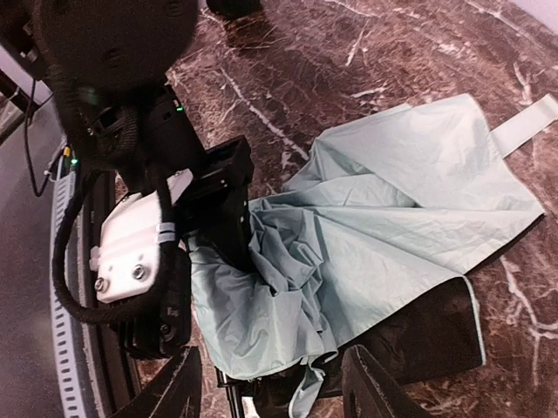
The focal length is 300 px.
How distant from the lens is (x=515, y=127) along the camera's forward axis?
0.230 meters

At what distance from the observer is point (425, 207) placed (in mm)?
206

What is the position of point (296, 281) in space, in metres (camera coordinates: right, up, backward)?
(0.016, -0.045, -0.181)

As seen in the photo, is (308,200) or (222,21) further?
(222,21)

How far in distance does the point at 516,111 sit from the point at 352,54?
209 mm

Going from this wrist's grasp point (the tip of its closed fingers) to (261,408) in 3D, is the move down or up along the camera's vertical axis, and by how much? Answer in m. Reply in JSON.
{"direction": "down", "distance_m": 0.093}

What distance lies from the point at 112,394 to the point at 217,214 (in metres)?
0.227

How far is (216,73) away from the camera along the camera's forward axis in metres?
0.382

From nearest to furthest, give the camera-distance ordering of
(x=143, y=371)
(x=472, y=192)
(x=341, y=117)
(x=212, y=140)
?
1. (x=472, y=192)
2. (x=143, y=371)
3. (x=341, y=117)
4. (x=212, y=140)

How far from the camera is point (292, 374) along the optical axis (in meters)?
0.182

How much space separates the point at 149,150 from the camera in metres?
0.148

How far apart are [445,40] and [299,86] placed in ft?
0.703

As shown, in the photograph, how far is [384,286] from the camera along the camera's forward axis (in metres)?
0.182

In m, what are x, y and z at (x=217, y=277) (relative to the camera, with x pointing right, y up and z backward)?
(-0.033, -0.042, -0.181)

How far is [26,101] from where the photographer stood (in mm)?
530

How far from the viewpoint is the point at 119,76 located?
0.253 ft

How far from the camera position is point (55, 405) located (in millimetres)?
229

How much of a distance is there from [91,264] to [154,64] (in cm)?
9.9

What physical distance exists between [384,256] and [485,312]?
0.330 feet

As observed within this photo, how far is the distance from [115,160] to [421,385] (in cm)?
24.5

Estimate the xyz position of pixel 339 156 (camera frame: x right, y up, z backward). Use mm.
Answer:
(59, 46, -249)

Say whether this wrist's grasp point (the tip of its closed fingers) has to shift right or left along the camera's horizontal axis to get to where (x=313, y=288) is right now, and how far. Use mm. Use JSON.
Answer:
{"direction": "right", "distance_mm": 28}

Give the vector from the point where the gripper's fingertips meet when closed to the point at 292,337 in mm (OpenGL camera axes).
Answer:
(11, -17, -57)

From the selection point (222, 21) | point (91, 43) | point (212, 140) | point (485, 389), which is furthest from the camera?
point (222, 21)

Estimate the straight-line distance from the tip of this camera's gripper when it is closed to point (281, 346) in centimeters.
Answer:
5.9

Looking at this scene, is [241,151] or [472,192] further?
[472,192]

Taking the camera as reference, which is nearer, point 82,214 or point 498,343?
point 498,343
